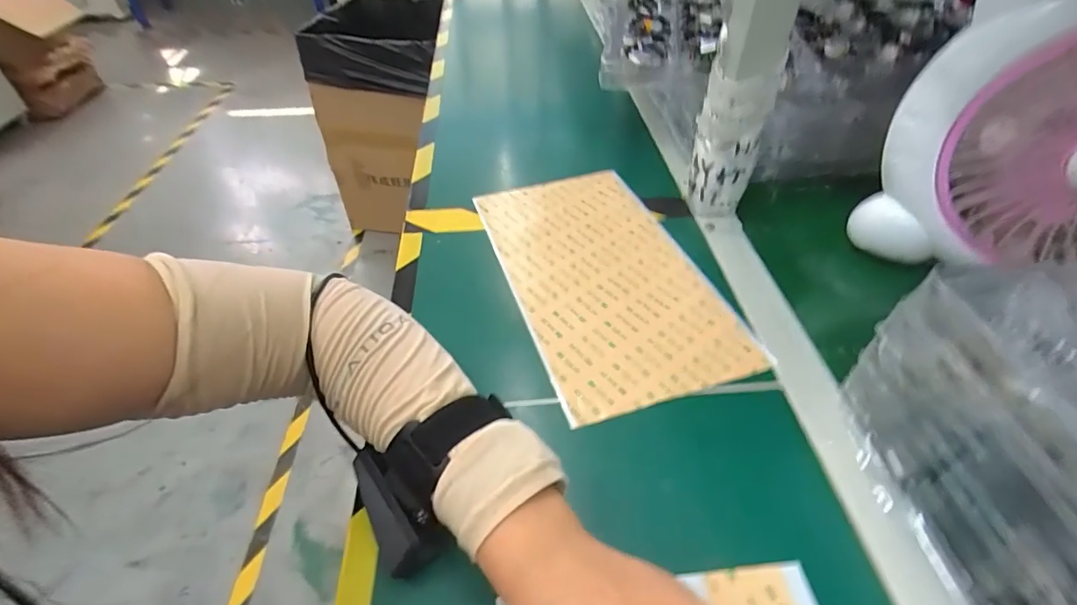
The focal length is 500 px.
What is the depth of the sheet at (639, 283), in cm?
46.1
